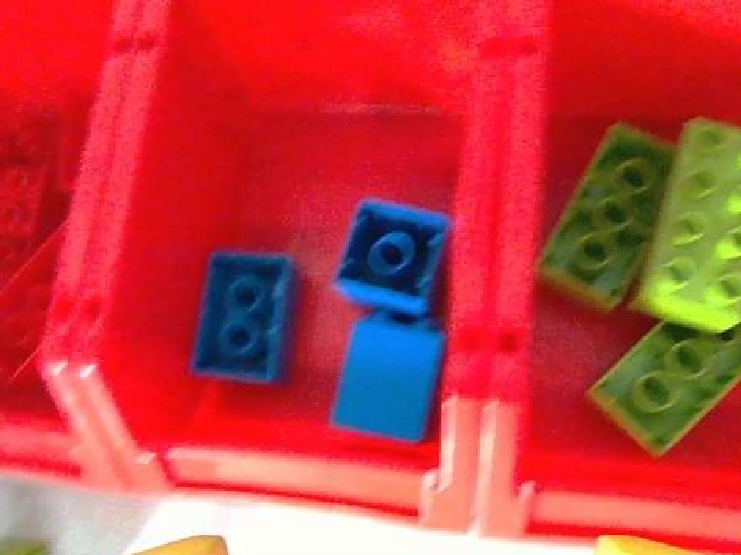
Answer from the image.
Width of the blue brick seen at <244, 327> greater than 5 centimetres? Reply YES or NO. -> NO
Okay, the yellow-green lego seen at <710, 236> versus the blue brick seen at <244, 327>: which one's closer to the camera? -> the yellow-green lego
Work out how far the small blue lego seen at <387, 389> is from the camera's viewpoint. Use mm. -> 211 millimetres
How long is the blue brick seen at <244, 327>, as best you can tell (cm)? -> 4.8 centimetres
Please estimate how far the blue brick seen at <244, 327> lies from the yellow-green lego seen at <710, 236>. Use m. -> 0.165 metres
